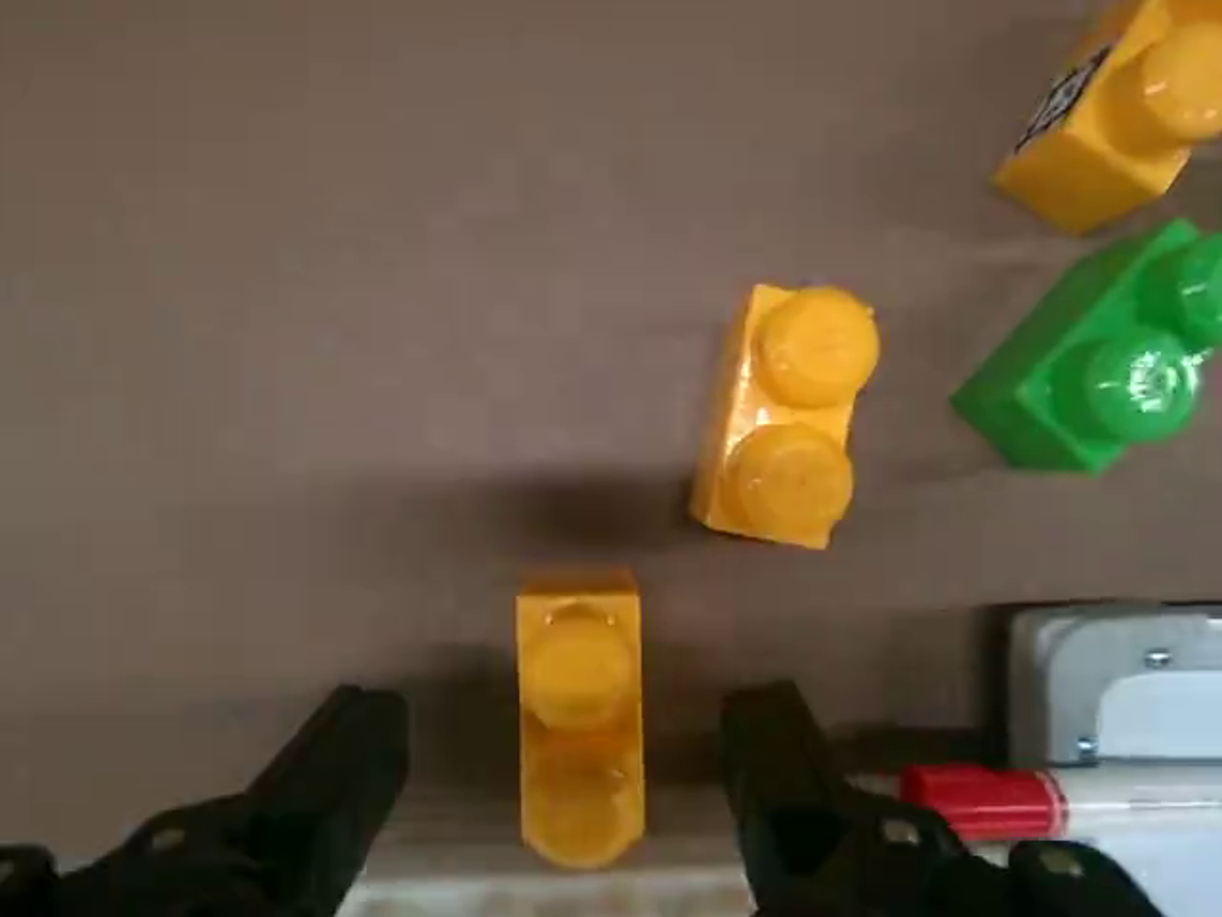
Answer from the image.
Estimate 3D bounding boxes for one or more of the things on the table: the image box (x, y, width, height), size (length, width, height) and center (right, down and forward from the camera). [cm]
yellow toy brick: [691, 285, 187, 263], [6.0, 3.1, 5.5], [4.2, -1.0, 19.3] cm
yellow toy brick: [516, 571, 129, 298], [6.2, 2.9, 5.4], [-0.7, 6.2, 19.1] cm

